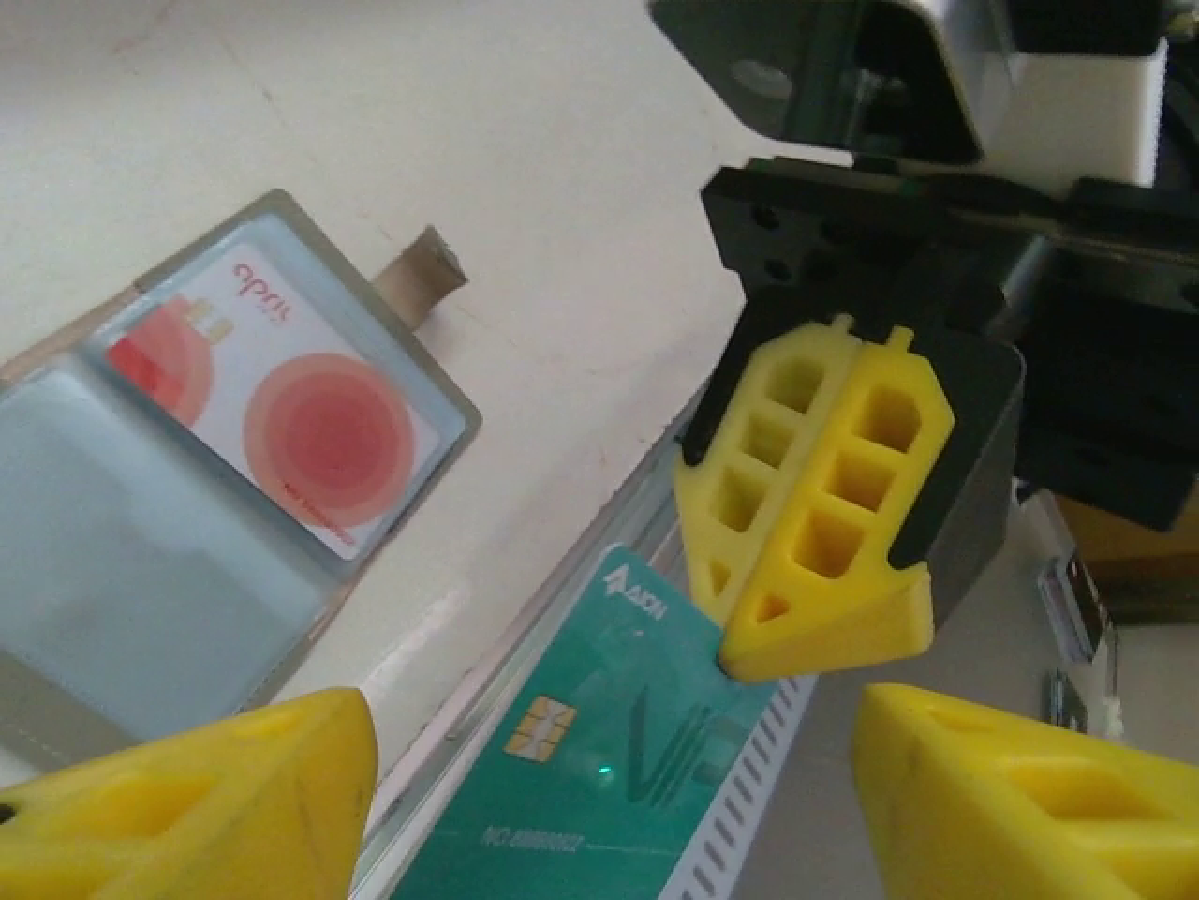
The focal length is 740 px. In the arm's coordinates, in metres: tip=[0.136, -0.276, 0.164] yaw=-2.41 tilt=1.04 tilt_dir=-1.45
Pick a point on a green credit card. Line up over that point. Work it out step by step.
Green credit card: pixel (600, 750)
Going straight down, the gripper lands at: (554, 722)
Offset right in the picture ≈ 0.011 m
Offset up in the picture ≈ -0.004 m
Picture right, in the arm's axes = (cos(yaw), sin(yaw)) = (cos(-2.41), sin(-2.41)) = (-0.744, -0.668)
Picture up, in the arm's axes = (-sin(yaw), cos(yaw)) = (0.668, -0.744)
Move = offset right × picture right + offset up × picture up = 0.011 × (-0.744, -0.668) + (-0.004) × (0.668, -0.744) = (-0.011, -0.004) m
Goal = tip + move = (0.136, -0.276) + (-0.011, -0.004) = (0.125, -0.280) m
Length of the move = √((-0.011)² + (-0.004)²) = 0.012 m
Lined up already (within 0.02 m)? 0.012 < 0.02, so yes
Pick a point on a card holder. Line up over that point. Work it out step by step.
Card holder: pixel (132, 580)
Going straight down, the gripper lands at: (554, 722)
Offset right in the picture ≈ -0.029 m
Offset up in the picture ≈ 0.032 m
Picture right, in the arm's axes = (cos(yaw), sin(yaw)) = (cos(-2.41), sin(-2.41)) = (-0.744, -0.668)
Picture up, in the arm's axes = (-sin(yaw), cos(yaw)) = (0.668, -0.744)
Move = offset right × picture right + offset up × picture up = -0.029 × (-0.744, -0.668) + 0.032 × (0.668, -0.744) = (0.043, -0.004) m
Goal = tip + move = (0.136, -0.276) + (0.043, -0.004) = (0.179, -0.280) m
Length of the move = √(0.043² + (-0.004)²) = 0.043 m
Lined up already (within 0.02 m)? 0.043 ≥ 0.02, so no
